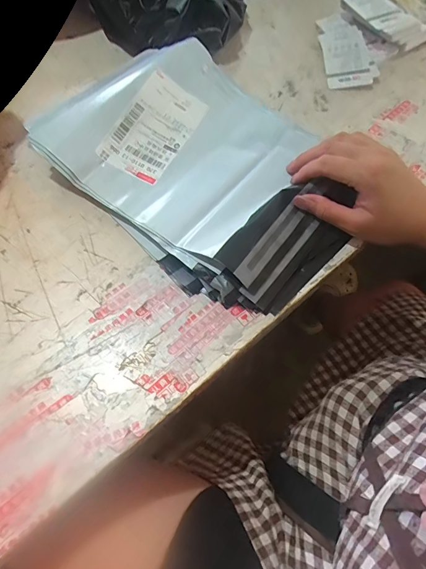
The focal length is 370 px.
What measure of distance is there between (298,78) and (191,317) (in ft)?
1.20

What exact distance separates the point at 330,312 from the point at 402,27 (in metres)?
0.67

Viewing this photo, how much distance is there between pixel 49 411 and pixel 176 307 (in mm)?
134

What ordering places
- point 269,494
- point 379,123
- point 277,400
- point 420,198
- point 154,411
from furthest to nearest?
point 277,400, point 379,123, point 269,494, point 420,198, point 154,411

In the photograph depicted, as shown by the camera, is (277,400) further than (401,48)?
Yes

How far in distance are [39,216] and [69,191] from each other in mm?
42

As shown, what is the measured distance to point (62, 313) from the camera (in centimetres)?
33.8

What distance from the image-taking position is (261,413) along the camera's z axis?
3.323 feet

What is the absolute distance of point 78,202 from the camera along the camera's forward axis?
0.40 metres

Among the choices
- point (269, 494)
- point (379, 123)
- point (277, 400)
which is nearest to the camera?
point (269, 494)

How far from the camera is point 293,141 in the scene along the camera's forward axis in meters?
0.42

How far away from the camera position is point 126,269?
0.36 metres

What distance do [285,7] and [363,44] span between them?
0.15 meters

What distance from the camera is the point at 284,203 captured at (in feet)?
1.20

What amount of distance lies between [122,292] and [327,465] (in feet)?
0.83

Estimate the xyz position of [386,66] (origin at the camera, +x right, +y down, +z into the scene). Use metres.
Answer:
(0.228, -0.288, 0.488)

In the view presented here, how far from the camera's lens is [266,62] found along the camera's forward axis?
507 millimetres

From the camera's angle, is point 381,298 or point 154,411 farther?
point 381,298

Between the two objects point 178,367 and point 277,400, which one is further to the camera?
point 277,400

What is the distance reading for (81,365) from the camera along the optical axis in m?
0.32

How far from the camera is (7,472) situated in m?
0.28

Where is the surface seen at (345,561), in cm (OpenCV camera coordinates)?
(8.2, 17.1, 22.9)

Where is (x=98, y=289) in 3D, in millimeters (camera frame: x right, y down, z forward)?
(-108, 4, 351)
